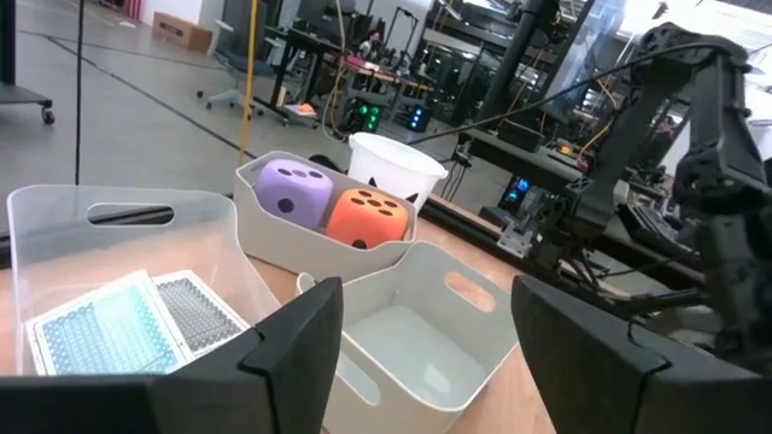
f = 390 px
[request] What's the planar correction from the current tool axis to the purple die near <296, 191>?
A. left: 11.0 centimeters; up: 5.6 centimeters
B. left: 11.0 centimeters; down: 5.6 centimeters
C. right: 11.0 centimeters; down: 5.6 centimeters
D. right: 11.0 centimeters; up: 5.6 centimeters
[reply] B. left: 11.0 centimeters; down: 5.6 centimeters
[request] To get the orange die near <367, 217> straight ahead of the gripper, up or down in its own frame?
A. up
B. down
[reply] B. down
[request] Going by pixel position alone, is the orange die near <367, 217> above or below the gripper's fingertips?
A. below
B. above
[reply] B. above
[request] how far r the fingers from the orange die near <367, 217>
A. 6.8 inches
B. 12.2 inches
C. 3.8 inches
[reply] B. 12.2 inches
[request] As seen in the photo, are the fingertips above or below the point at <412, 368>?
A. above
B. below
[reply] A. above
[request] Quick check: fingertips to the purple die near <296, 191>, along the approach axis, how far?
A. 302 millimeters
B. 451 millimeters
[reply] A. 302 millimeters
